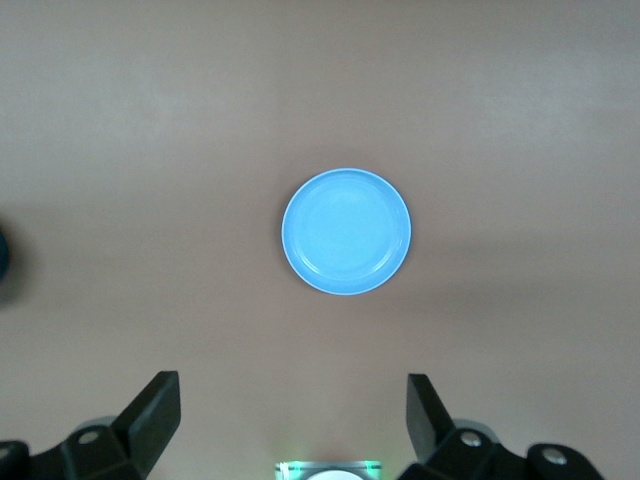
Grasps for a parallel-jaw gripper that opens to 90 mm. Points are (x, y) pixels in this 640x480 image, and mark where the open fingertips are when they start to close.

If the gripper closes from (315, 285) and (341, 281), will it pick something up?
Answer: No

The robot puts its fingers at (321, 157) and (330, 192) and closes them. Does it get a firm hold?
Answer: Yes

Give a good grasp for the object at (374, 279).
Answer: [[326, 295], [330, 271]]

